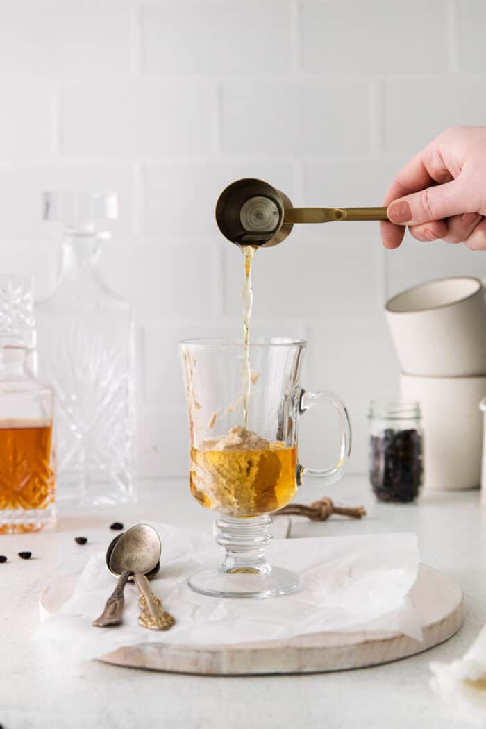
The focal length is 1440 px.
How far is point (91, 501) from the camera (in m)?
1.07
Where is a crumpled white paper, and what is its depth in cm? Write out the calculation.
Position in the image: (205, 620)
Endpoints: (45, 620), (415, 576)
Size in pixels = √((415 - 45)² + (620 - 576)²) = 373 px
Real size ≈ 19.8 cm
Distance from the camera = focal length · real size / size in pixels = 1440 · 19.8 / 373 = 76.4 cm
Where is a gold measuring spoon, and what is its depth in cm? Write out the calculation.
Position in the image: (274, 214)
Endpoints: (216, 212), (386, 216)
Size in pixels = √((386 - 216)² + (216 - 212)²) = 170 px
Real size ≈ 10.6 cm
Distance from the camera = focal length · real size / size in pixels = 1440 · 10.6 / 170 = 89.8 cm
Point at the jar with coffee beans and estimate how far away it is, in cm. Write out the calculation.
Position in the image: (396, 450)
Endpoints: (394, 401), (397, 500)
Size in pixels = √((397 - 394)² + (500 - 401)²) = 99 px
Real size ≈ 7.2 cm
Distance from the camera = focal length · real size / size in pixels = 1440 · 7.2 / 99 = 104.7 cm
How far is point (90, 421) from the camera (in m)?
1.08
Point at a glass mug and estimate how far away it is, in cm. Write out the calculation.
Position in the image: (249, 454)
Endpoints: (247, 596), (255, 340)
Size in pixels = √((255 - 247)² + (596 - 340)²) = 256 px
Real size ≈ 14.3 cm
Distance from the camera = focal length · real size / size in pixels = 1440 · 14.3 / 256 = 80.4 cm
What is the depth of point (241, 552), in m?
0.82
